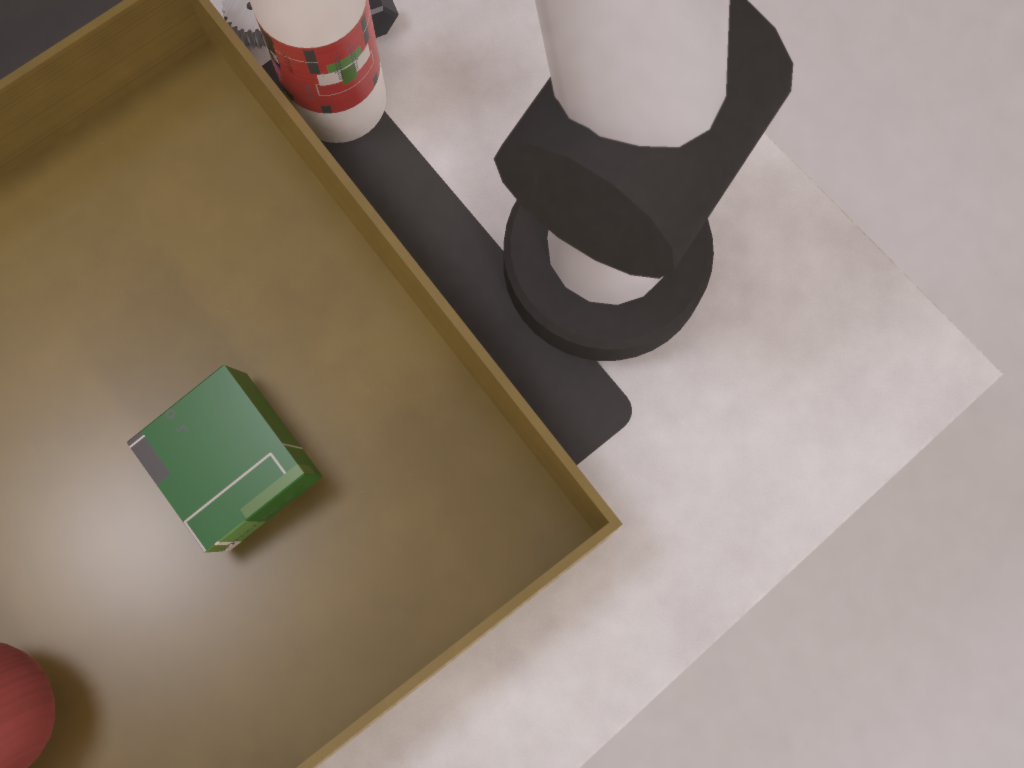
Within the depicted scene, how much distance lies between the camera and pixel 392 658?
642 millimetres

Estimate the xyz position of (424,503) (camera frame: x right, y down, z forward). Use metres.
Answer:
(-0.050, 0.068, 0.662)

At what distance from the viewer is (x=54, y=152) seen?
0.71 meters

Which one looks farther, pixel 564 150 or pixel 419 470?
pixel 419 470

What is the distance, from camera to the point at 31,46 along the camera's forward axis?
1.13 metres

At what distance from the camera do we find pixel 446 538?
0.66 m

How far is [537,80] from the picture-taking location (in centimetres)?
72.6

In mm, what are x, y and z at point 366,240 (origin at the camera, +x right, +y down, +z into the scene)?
(-87, -86, 694)

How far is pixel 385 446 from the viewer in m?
0.67

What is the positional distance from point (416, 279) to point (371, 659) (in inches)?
8.32

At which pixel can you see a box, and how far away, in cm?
[224,459], 62.4 cm

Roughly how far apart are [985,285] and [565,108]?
1095 mm

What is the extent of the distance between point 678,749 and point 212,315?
2.716 feet

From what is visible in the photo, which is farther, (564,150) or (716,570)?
(716,570)

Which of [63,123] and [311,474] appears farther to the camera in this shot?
[63,123]

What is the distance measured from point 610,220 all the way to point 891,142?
1079mm

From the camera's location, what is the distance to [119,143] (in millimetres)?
709

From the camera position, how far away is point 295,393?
0.68 m
